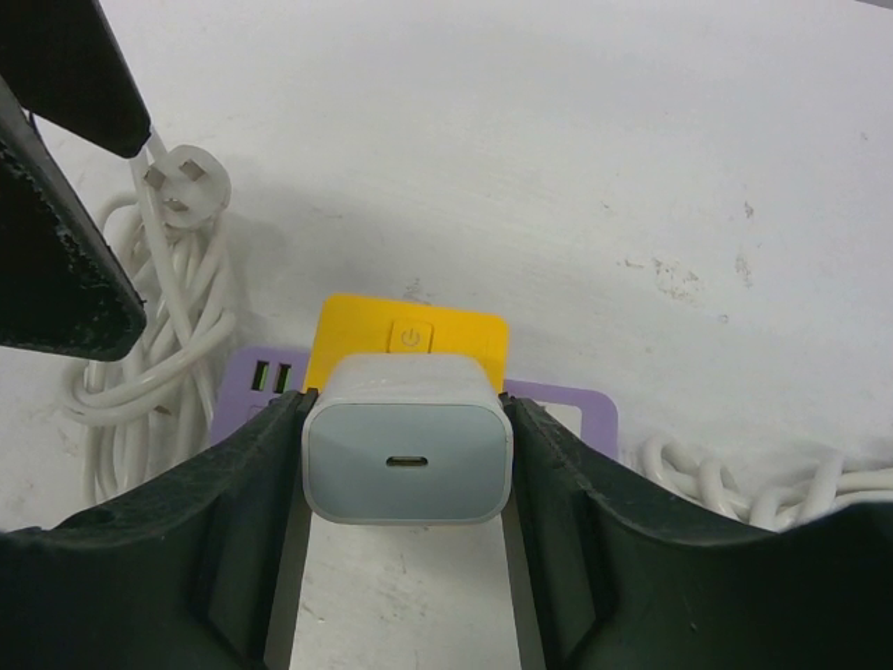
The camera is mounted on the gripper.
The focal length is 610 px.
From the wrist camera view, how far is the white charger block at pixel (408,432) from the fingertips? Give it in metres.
0.035m away.
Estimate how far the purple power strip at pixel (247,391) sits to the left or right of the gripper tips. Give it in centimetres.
It's 6.6cm to the left.
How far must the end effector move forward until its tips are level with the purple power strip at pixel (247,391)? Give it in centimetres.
5.8cm in the pointing direction.
